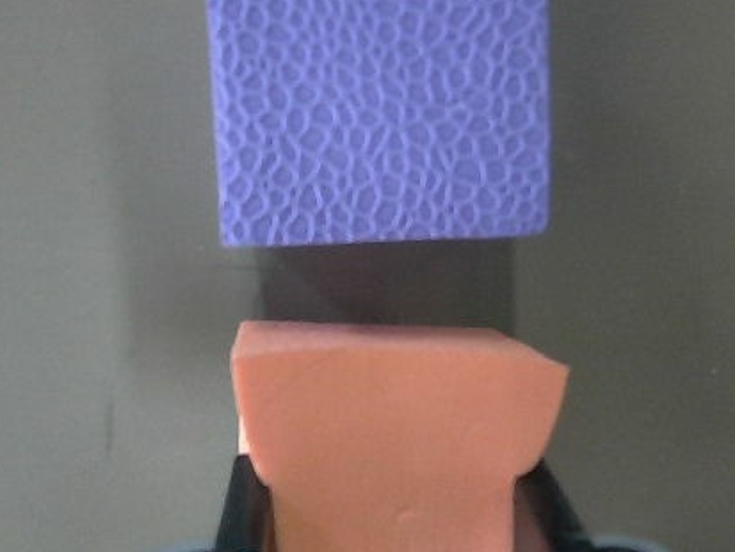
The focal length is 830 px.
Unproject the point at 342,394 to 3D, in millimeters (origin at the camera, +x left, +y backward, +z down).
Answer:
(4, -142, 20)

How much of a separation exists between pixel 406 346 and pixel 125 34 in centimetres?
11.1

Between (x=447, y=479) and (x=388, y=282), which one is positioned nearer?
(x=447, y=479)

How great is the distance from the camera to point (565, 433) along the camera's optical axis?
0.689 feet

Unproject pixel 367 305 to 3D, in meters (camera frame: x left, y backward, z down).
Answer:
(0.000, -0.204, 0.007)

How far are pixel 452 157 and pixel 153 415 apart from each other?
0.103m

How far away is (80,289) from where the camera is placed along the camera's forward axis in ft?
0.652

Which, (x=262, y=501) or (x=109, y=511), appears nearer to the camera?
(x=262, y=501)

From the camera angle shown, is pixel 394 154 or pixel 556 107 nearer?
pixel 394 154

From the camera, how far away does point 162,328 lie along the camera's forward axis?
201 mm

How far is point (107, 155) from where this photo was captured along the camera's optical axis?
0.651 feet

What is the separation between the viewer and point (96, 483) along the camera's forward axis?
0.200m

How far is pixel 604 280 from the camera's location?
8.26 inches

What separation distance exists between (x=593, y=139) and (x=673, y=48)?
2.9cm

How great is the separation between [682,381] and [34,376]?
0.531 ft

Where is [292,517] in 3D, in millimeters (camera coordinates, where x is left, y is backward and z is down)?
(13, -142, 42)

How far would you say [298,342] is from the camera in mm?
148

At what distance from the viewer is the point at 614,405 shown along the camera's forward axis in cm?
21.1

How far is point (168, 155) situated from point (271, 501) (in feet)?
0.312

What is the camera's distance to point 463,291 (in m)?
0.206
